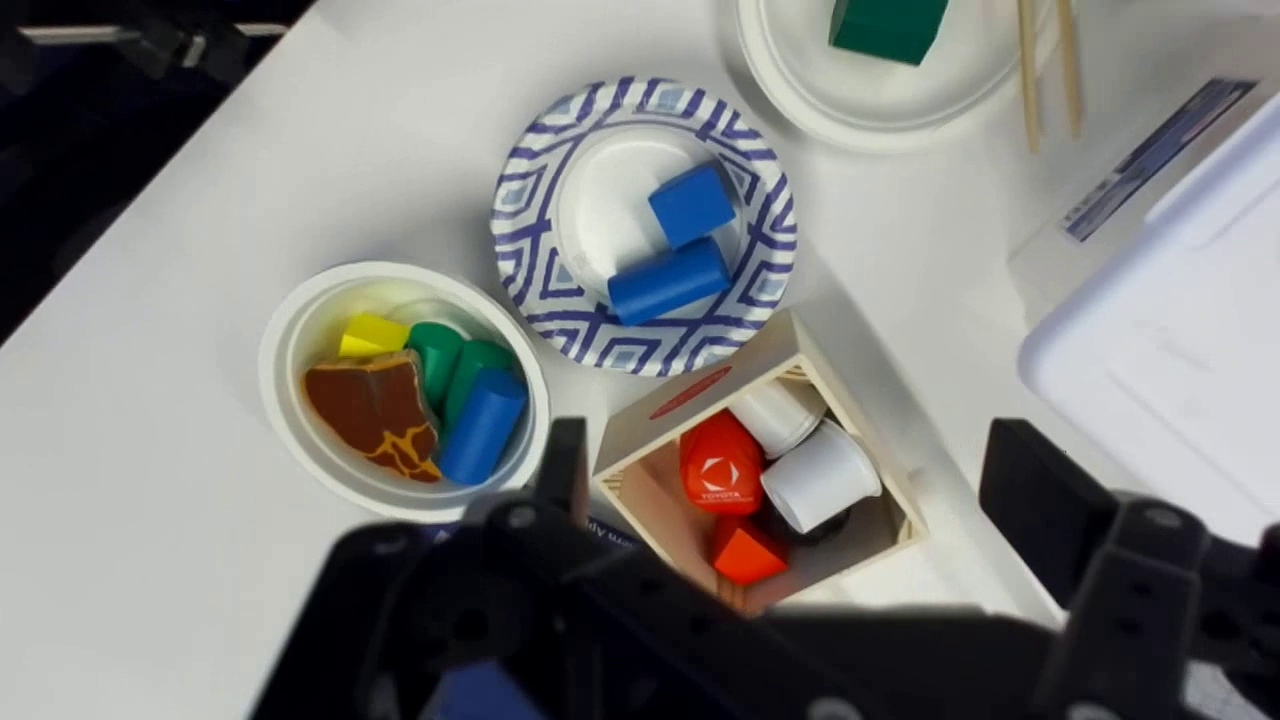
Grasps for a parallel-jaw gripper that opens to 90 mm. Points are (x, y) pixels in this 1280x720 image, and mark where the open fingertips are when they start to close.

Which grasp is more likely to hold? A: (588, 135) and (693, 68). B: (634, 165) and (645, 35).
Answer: B

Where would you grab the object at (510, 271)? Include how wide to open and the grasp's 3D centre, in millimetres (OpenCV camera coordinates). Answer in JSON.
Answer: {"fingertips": [[691, 200], [833, 206]], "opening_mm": 73, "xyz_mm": [60, -82, 378]}

